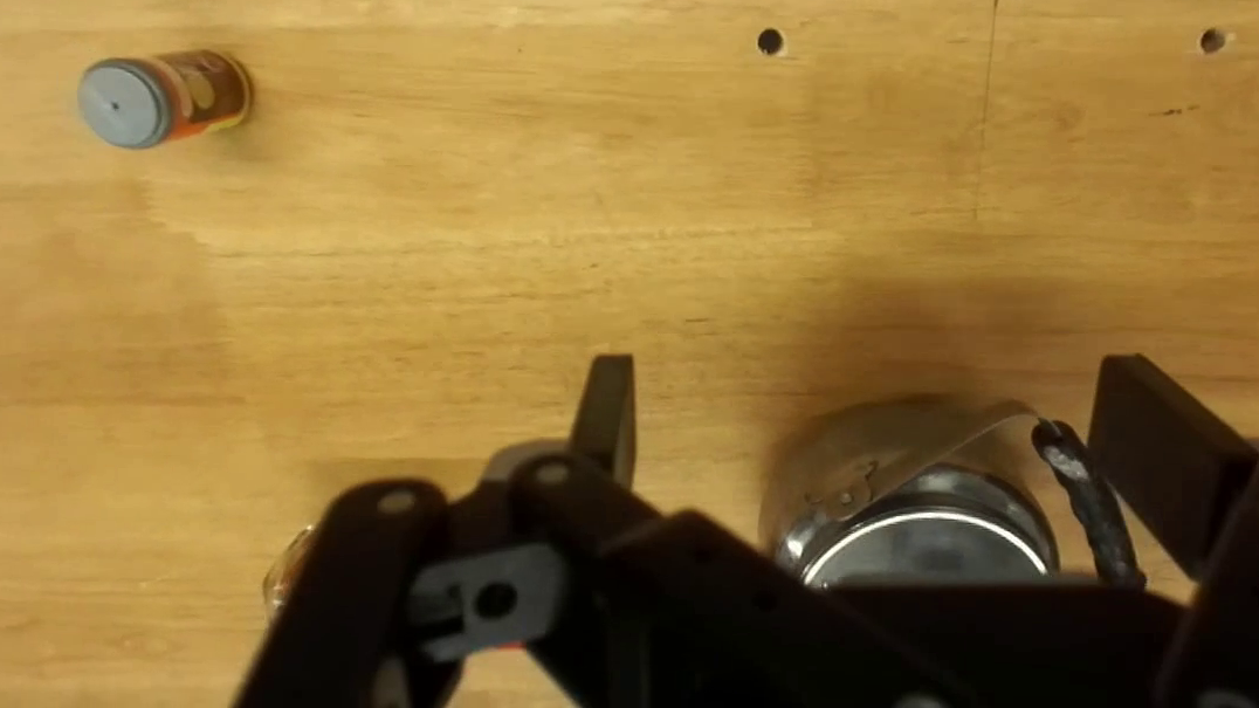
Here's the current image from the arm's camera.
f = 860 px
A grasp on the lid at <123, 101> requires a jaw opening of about 2.9 cm.
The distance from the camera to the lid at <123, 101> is 27.4 cm.
